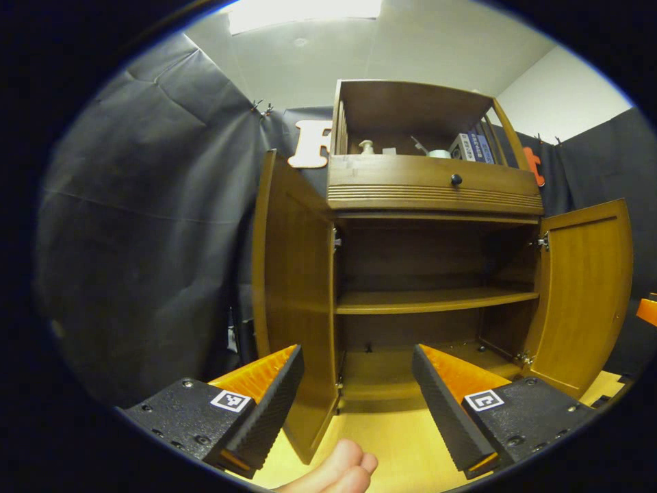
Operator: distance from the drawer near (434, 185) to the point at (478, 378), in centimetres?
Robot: ~42.6 cm
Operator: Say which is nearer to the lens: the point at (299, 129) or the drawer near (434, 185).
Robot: Closer: the drawer near (434, 185)
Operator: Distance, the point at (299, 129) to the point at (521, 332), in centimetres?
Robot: I'd say 122.2 cm.
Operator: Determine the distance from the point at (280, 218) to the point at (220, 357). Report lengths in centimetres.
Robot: It's about 74.7 cm.
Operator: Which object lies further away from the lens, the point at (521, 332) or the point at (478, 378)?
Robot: That would be the point at (521, 332).
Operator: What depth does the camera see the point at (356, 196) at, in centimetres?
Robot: I'd say 43.3 cm.
